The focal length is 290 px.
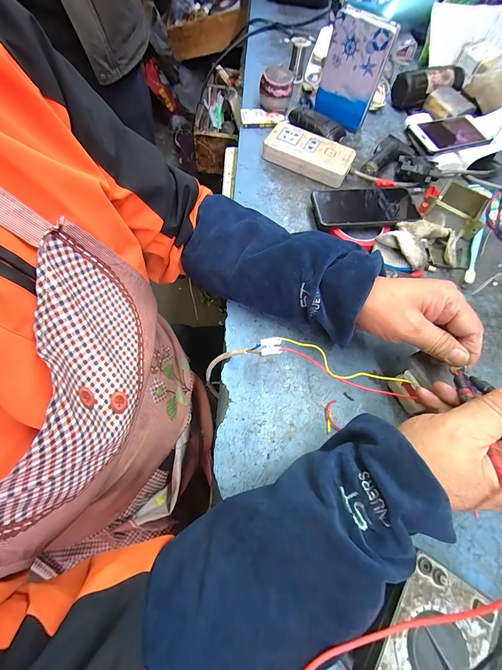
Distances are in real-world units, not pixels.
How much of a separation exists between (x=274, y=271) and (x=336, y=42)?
1.477ft

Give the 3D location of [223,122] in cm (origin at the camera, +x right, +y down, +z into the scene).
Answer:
(-6.5, -51.0, 68.5)

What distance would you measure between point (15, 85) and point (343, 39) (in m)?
0.508

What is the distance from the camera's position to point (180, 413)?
1.270 feet

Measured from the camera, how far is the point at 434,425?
20.9 cm

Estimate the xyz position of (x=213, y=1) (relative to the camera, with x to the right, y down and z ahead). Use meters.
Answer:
(-0.131, -1.176, 1.009)

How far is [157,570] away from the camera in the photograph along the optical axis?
8.52 inches

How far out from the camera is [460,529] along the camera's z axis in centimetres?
29.1

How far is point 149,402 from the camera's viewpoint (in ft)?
1.139

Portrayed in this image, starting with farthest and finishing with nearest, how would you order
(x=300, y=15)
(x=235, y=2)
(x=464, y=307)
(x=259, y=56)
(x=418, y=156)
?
1. (x=235, y=2)
2. (x=300, y=15)
3. (x=259, y=56)
4. (x=418, y=156)
5. (x=464, y=307)

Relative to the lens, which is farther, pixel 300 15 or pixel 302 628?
pixel 300 15

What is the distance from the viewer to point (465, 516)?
29.5 centimetres

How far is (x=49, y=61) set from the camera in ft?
0.633

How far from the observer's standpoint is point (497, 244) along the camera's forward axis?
460 mm

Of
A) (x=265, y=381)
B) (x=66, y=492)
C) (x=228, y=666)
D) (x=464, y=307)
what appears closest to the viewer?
(x=228, y=666)

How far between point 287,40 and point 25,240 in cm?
83.3

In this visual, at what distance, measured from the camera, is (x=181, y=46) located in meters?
1.079

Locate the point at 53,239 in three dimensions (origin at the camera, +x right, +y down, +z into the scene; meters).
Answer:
(-0.136, -0.066, 0.198)

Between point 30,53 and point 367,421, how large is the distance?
1.164 ft

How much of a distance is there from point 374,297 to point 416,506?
0.579ft

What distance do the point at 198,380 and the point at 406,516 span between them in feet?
1.176

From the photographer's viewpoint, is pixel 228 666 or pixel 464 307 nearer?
pixel 228 666

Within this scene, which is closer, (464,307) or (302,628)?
(302,628)
